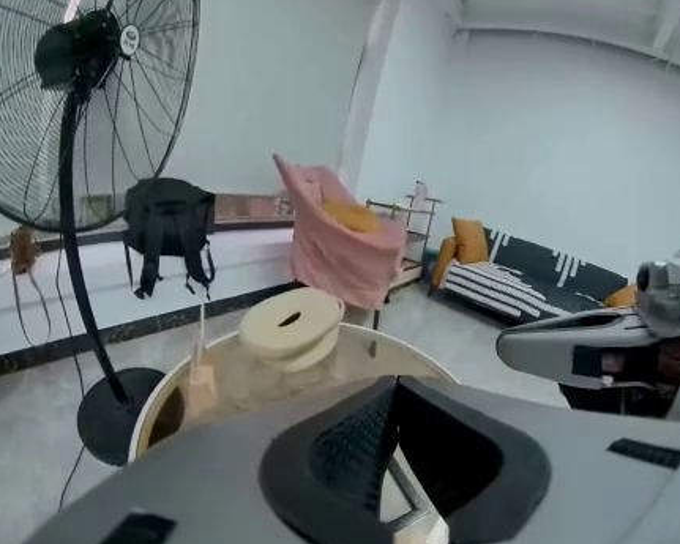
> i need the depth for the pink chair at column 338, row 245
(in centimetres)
Roughly 105.2 centimetres from the viewpoint.
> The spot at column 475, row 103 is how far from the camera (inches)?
Somewhere near 69.8 inches.
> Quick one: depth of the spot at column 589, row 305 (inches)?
46.8 inches or so.
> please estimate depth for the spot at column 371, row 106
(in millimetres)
I'd say 1469 millimetres.
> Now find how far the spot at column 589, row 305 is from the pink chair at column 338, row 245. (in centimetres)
roughly 190.9 centimetres
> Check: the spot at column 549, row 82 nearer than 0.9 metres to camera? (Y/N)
N
